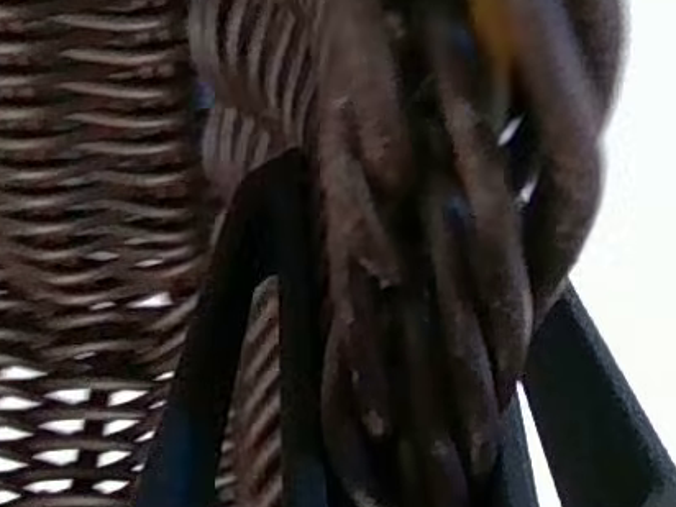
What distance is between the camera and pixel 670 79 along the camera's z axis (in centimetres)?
21.3

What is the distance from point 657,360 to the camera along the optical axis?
255 millimetres

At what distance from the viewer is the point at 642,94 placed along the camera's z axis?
215mm

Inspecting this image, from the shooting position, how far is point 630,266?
0.24 meters

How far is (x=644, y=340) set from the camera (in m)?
0.25
